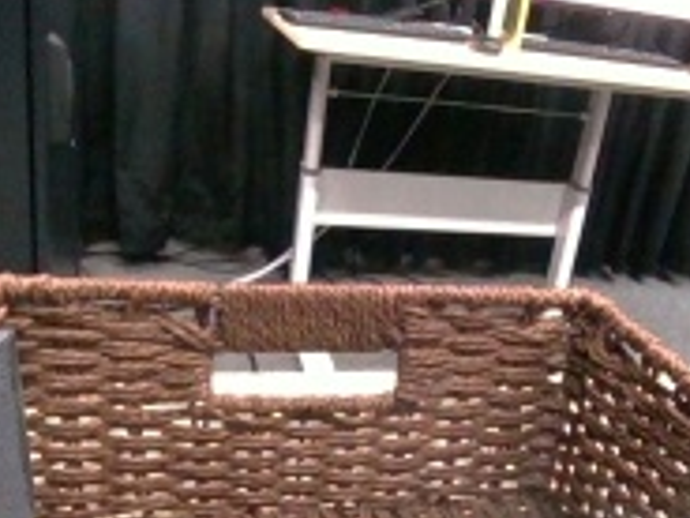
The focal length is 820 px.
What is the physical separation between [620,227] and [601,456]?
2422 millimetres

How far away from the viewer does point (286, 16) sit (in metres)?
1.844

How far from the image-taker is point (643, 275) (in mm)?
2721

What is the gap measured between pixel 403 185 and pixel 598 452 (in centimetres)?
179.9

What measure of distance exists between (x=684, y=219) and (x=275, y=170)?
1.373m

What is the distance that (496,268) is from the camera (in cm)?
267.9

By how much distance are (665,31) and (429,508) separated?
7.197ft

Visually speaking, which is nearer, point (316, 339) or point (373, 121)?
point (316, 339)

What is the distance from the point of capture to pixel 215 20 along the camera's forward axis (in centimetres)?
218.6

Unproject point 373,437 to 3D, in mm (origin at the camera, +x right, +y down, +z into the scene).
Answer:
(13, 81, 366)

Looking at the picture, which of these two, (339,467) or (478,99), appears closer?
(339,467)

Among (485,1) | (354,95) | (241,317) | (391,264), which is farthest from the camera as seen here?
(391,264)

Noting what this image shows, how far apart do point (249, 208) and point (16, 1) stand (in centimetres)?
111.3

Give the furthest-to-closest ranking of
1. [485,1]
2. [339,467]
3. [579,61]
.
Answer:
1. [485,1]
2. [579,61]
3. [339,467]

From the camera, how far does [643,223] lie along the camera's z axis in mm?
2650

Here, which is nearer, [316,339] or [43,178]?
[316,339]

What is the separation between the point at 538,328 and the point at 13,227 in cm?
130.6

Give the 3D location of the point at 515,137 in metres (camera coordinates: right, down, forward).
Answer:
(0.488, -0.346, 2.345)

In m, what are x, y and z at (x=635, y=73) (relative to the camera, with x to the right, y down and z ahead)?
(0.640, -0.407, 1.806)

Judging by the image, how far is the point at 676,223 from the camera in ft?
8.865

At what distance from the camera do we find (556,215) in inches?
88.74

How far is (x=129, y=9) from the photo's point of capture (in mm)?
2094

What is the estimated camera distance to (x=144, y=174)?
2255 millimetres
